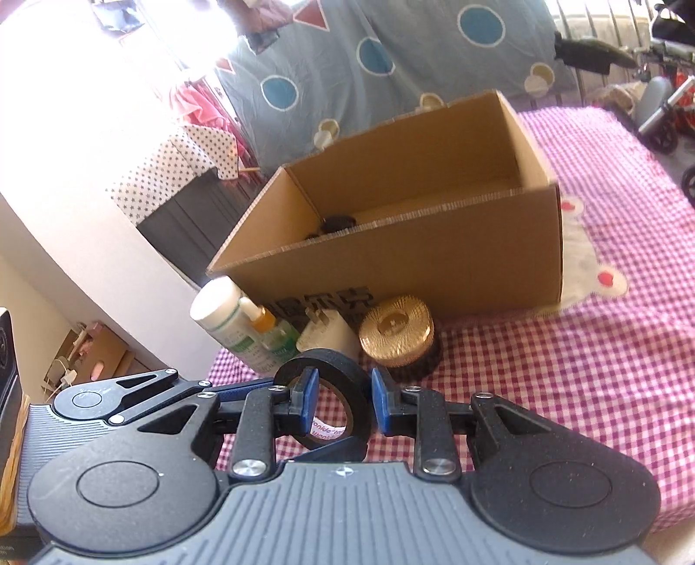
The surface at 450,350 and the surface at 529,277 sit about 0.085 metres from each other.
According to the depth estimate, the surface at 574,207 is 0.271 metres from the camera.
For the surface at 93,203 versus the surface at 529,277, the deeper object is the surface at 93,203.
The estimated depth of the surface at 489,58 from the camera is 1.051 metres.
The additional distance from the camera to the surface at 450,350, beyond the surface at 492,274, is 0.032 metres.
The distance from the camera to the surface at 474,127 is 0.314 metres.
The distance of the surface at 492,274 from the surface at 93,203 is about 1.041 metres.
